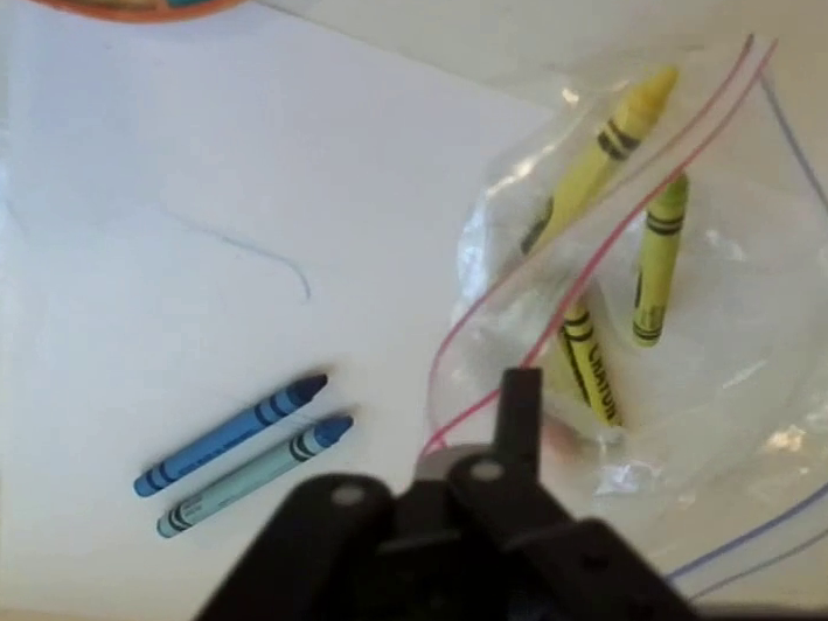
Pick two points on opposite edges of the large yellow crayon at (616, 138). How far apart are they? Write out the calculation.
Physical size ≈ 6.0 cm
Endpoints: (530, 250), (673, 66)
Size in the image = √((673 - 530)² + (250 - 66)²) = 233 px
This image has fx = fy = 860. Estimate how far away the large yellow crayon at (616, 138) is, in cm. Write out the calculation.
Depth = focal length · physical size / size in the image = 860 · 6.0 / 233 = 22.1 cm
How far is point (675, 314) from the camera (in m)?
0.25
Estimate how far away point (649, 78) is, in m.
0.20
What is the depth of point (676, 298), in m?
0.25
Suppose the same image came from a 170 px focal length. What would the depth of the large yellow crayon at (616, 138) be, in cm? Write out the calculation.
Depth = focal length · physical size / size in the image = 170 · 6.0 / 233 = 4.4 cm
